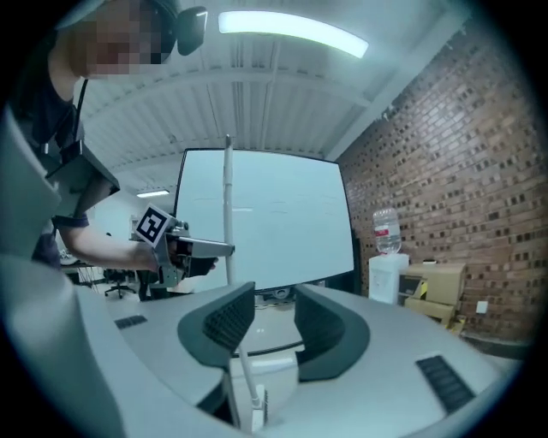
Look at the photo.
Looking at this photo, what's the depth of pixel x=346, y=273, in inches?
Somewhere near 31.6 inches.
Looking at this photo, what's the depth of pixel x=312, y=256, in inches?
Somewhere near 29.7 inches.
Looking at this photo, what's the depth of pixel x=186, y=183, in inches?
Somewhere near 25.3 inches.
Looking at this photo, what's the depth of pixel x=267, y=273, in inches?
Somewhere near 26.2 inches.
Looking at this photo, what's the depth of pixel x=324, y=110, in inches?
Somewhere near 60.8 inches.
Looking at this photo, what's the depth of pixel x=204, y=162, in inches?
Somewhere near 27.2 inches.
